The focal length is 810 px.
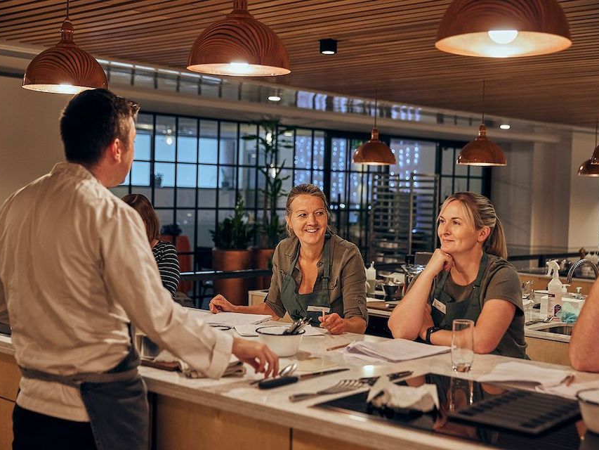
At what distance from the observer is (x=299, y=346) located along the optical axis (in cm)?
301

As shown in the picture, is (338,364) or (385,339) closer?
(338,364)

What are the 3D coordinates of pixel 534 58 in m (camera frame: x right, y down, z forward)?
(1.67, -1.18, 5.74)

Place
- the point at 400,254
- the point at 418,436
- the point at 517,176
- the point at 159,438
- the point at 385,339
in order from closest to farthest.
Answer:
the point at 418,436, the point at 159,438, the point at 385,339, the point at 400,254, the point at 517,176

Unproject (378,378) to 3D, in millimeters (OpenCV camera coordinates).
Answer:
(246, 480, 2531)

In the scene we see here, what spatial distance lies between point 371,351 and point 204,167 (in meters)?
9.15

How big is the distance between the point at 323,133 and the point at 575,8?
8.83 m

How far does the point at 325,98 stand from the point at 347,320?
623 centimetres

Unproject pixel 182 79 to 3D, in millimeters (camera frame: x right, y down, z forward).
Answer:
(-1241, -1544, 8600)

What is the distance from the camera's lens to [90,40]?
5731mm

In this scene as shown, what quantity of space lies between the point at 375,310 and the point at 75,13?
264 cm

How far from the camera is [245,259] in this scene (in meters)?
10.9

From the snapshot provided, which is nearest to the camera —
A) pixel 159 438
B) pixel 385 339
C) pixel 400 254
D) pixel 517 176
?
pixel 159 438

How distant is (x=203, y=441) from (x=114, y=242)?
722 millimetres

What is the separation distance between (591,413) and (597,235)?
13517mm

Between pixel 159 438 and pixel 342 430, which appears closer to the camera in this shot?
pixel 342 430

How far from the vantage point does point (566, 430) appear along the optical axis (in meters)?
2.00

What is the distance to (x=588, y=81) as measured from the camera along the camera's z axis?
22.7 feet

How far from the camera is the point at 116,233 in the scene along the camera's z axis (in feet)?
6.93

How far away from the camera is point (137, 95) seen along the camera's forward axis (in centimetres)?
929

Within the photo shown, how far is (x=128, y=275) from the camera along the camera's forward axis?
2102mm

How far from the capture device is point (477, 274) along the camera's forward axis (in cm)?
330

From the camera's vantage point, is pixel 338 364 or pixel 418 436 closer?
pixel 418 436
